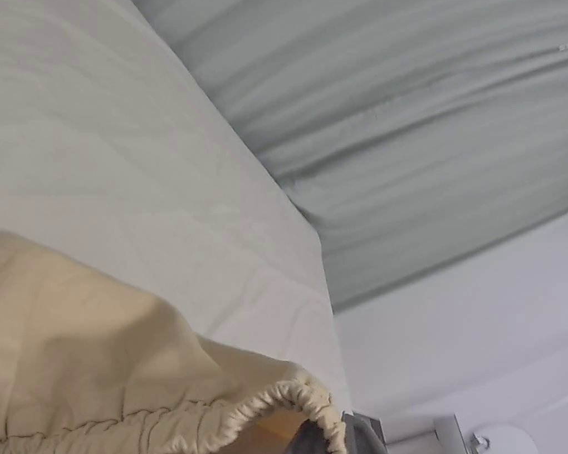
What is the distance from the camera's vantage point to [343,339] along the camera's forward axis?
78.78 inches

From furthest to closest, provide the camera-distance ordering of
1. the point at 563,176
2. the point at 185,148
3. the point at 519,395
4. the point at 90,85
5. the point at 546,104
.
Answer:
the point at 519,395
the point at 563,176
the point at 546,104
the point at 185,148
the point at 90,85

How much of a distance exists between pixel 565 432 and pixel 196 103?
3106 mm

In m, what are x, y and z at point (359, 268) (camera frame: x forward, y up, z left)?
(1.887, -0.275, -0.506)

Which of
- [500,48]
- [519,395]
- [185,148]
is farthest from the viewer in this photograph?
[519,395]

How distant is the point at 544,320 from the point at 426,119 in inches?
59.39

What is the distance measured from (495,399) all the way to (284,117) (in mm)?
2491

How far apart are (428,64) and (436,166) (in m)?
0.53

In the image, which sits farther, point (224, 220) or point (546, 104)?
point (546, 104)

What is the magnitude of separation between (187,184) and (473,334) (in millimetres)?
1882

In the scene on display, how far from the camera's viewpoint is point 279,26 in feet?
3.24

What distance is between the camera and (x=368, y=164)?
1.38 metres

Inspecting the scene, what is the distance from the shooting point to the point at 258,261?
89.1cm

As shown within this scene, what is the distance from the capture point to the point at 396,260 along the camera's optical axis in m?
1.84

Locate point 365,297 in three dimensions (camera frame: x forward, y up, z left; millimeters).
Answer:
(2070, -526, -611)

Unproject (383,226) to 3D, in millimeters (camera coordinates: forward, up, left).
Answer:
(1669, 14, -595)

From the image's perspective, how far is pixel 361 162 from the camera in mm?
1378

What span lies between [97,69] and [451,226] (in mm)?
1873

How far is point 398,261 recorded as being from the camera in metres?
1.85

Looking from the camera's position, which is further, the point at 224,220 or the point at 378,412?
the point at 378,412

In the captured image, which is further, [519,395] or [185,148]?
[519,395]

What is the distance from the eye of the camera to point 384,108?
3.865 ft

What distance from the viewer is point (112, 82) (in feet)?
2.02
